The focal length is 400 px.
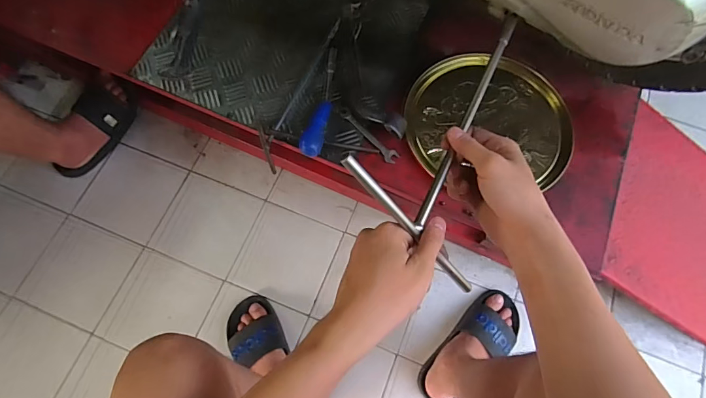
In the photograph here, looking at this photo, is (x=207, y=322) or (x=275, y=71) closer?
(x=275, y=71)

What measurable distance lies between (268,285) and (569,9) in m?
0.721

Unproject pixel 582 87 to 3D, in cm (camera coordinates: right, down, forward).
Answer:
(38.9, -18.9, 68.4)

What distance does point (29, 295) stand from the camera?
866 millimetres

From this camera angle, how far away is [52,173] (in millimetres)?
950

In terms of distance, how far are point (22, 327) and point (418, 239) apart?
0.922 meters

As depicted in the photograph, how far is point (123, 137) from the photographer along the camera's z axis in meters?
0.977

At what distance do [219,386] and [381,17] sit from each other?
0.651 meters

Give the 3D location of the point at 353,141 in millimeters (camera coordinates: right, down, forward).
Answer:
(1, -91, 636)

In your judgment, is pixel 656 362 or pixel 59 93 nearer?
pixel 656 362

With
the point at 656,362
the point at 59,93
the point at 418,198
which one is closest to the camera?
the point at 418,198

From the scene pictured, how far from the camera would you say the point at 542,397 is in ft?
1.038

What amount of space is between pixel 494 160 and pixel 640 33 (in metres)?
0.202

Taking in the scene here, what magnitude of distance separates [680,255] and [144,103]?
1.233 m

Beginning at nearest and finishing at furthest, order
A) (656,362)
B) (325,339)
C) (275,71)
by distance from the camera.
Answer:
(325,339)
(275,71)
(656,362)

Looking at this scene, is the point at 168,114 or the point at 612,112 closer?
the point at 612,112

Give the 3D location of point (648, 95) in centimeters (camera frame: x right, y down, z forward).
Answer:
(77.6, -27.2, 106.1)

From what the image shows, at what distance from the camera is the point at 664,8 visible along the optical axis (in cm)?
36.4

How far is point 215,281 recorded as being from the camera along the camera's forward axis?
0.870 meters

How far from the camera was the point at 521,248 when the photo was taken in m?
0.344

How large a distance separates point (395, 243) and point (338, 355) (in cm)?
9.8

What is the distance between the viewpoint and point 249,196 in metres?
0.945

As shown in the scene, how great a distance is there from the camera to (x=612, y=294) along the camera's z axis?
2.852 ft
